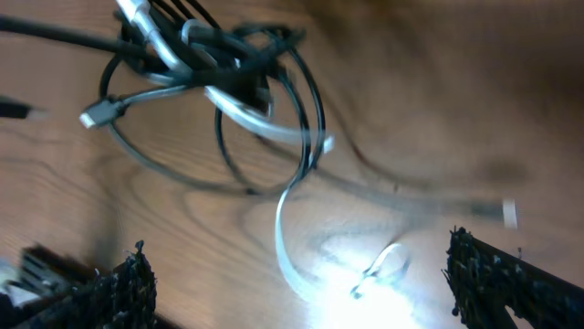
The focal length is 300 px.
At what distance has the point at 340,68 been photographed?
0.946 ft

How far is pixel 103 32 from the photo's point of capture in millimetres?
475

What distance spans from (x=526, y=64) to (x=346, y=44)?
0.146 metres

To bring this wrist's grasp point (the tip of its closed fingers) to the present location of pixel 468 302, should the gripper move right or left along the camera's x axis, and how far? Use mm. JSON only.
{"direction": "right", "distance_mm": 46}

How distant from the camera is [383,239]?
26.3 centimetres

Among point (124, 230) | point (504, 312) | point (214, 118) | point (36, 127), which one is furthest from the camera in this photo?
point (36, 127)

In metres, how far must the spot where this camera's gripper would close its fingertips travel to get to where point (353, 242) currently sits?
0.195

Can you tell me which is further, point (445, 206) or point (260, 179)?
point (260, 179)

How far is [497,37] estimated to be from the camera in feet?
0.754

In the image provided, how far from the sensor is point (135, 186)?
0.423m

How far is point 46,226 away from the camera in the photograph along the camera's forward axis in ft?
1.746

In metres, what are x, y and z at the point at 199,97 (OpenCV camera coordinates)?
(-0.113, -0.083, 0.372)

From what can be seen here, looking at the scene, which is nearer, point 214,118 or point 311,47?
point 311,47

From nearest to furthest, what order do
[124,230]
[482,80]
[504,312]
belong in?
[504,312] < [482,80] < [124,230]

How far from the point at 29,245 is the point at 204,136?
1.553 ft

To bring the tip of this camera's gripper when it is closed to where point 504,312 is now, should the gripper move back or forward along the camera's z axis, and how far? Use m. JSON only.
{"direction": "back", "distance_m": 0.032}

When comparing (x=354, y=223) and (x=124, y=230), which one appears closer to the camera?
(x=354, y=223)

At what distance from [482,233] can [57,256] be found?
630mm

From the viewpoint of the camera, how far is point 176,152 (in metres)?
0.387

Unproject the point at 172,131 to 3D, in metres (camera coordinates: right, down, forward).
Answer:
(-0.156, -0.042, 0.392)

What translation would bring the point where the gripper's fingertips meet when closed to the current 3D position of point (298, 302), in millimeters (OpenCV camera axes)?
(10, 105, 203)

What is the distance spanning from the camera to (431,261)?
245mm

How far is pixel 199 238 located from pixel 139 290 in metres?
0.286

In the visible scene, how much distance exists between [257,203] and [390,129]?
0.158 m

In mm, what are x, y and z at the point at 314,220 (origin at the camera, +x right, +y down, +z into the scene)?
(25, 57, 295)

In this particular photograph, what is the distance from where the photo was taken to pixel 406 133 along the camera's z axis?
25.8cm

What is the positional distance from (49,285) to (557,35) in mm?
693
